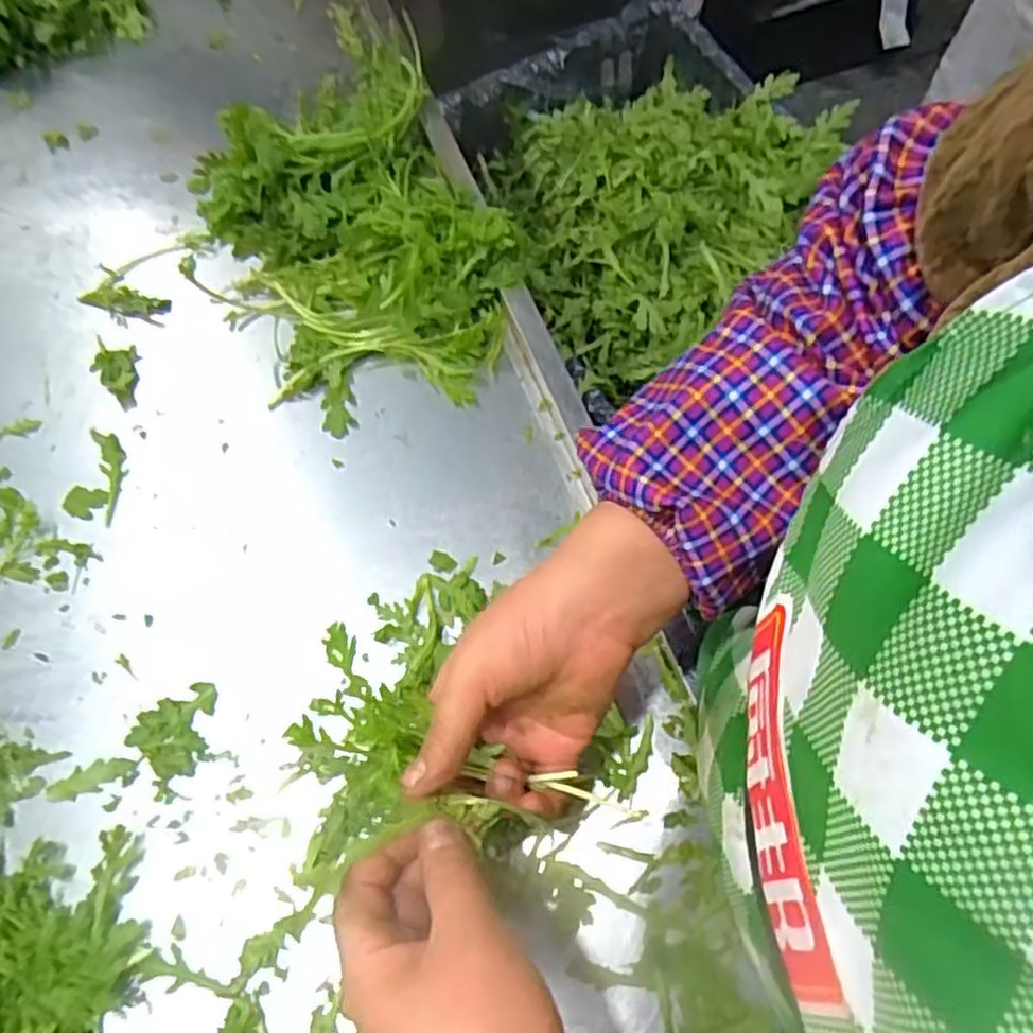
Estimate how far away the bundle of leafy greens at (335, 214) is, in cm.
57.0
